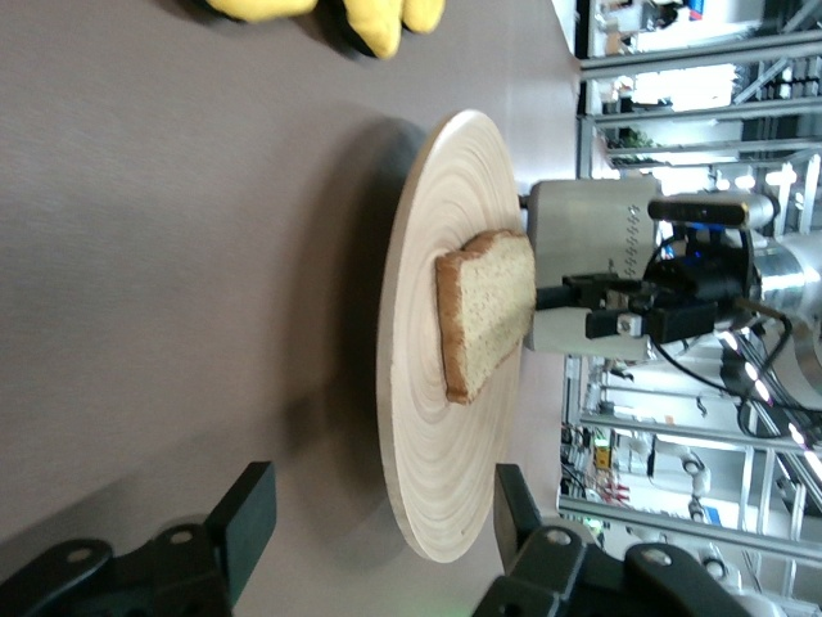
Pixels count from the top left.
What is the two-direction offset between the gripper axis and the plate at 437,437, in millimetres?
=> Right: 26 mm, then down: 44 mm
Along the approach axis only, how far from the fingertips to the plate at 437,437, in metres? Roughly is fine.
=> 0.19 m
